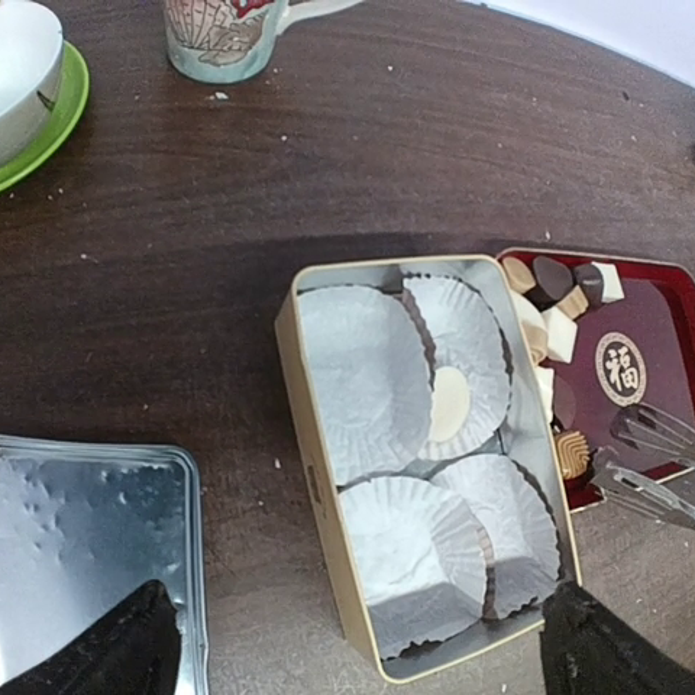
Before approaching the chocolate at [553, 278], the arm must first move 12.6 centimetres to the right and 1.4 centimetres up.
Before approaching the patterned mug at [219, 39], the arm must first move 8.7 centimetres to the left and 16.6 centimetres up.
Seen from the wrist camera, the red tray at [663, 317] is offset from the fingertips by 25.5 centimetres to the right.
